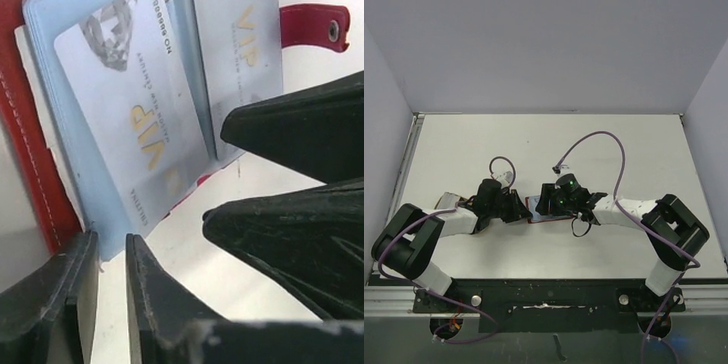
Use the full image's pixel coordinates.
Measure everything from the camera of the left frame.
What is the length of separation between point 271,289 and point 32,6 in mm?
243

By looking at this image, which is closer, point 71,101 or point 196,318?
point 196,318

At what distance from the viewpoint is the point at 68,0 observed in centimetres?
13.6

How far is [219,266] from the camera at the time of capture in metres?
0.245

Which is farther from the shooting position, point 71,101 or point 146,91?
point 146,91

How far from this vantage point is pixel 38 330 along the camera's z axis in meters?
0.063

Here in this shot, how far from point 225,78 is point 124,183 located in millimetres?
74

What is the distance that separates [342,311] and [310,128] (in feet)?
0.236

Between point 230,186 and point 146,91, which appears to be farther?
point 230,186

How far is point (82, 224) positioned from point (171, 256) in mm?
64

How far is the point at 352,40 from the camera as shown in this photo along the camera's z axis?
32.1 cm

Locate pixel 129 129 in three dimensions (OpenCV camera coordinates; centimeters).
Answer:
(-2.1, -2.0, 16.3)

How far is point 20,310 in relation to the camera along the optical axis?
7.4cm

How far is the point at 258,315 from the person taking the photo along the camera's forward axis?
0.295 m

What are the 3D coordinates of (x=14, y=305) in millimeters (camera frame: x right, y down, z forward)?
(-31, 23, 76)

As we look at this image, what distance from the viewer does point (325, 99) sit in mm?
172

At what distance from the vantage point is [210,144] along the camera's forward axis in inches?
8.10

